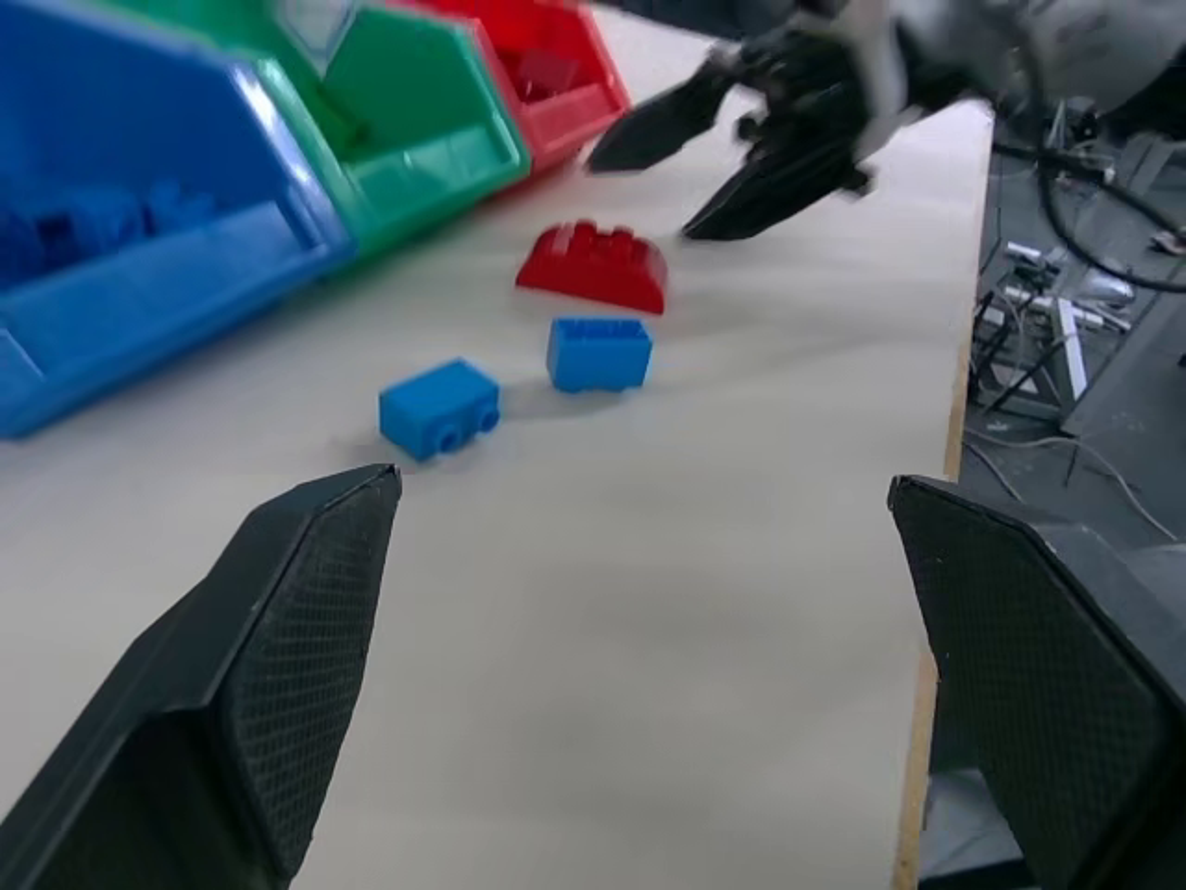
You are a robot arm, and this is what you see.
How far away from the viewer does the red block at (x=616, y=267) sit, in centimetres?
28.7 centimetres.
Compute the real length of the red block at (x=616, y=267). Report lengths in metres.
0.055 metres.
